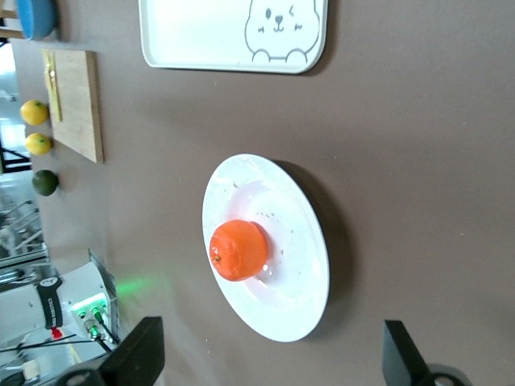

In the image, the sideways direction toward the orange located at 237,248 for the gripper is left.
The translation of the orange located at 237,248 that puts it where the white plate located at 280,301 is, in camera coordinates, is 0.049 meters right, 0.070 meters down and 0.028 meters forward.
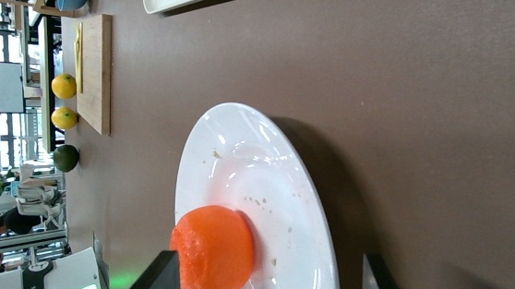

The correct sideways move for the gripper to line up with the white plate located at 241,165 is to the left.
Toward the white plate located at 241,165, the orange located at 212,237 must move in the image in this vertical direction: up.
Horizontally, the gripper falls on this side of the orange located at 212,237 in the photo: right
